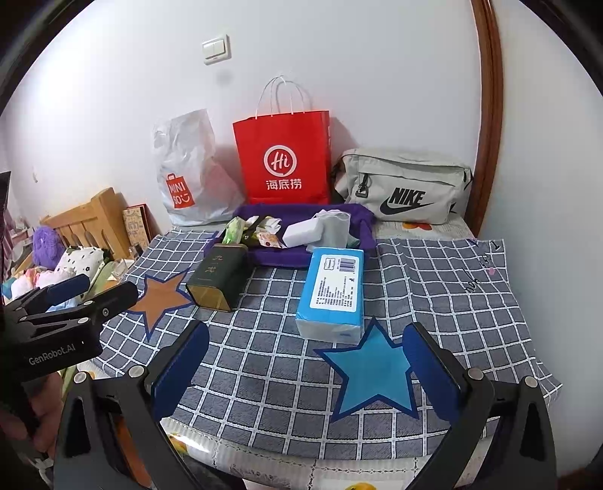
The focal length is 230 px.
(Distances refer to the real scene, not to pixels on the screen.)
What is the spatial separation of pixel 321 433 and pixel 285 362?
11.5 cm

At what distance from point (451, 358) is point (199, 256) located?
0.55 meters

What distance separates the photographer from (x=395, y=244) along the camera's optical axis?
1.624ft

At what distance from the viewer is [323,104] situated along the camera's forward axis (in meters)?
0.54

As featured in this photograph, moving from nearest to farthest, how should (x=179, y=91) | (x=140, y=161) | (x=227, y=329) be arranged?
1. (x=227, y=329)
2. (x=179, y=91)
3. (x=140, y=161)

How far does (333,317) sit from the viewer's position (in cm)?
29.9

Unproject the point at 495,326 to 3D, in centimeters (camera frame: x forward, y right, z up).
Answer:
(29.2, 33.1, -12.1)

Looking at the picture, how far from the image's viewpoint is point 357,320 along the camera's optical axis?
0.29m

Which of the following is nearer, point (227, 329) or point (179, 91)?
point (227, 329)

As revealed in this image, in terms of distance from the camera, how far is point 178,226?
63.7cm

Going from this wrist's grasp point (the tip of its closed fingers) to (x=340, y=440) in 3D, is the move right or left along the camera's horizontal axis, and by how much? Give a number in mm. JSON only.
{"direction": "right", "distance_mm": 39}

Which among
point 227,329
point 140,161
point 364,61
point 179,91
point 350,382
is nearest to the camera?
point 350,382

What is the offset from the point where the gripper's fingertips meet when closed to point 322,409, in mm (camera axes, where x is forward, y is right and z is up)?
(119, 19, -156)

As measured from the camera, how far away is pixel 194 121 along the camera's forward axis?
0.45 m

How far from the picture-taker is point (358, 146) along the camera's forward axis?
60.8cm

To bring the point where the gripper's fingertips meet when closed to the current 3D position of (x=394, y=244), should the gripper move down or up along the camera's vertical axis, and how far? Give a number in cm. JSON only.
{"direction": "up", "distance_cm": 6.4}

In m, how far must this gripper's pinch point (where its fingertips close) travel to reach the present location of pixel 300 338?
0.23

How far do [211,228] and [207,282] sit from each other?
29.8 cm

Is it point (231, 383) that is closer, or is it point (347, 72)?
point (231, 383)

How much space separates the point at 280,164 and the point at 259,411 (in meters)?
0.53

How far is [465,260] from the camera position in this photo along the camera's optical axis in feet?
1.43

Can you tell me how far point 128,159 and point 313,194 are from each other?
797 mm

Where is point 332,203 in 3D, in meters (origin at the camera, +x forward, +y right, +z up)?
(0.634, 0.074, 0.148)

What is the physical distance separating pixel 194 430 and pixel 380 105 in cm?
80.0

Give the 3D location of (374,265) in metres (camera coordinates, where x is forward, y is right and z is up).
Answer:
(0.455, 0.137, -0.017)

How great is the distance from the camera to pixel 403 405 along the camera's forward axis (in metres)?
0.23

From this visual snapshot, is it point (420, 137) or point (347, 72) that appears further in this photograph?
point (420, 137)
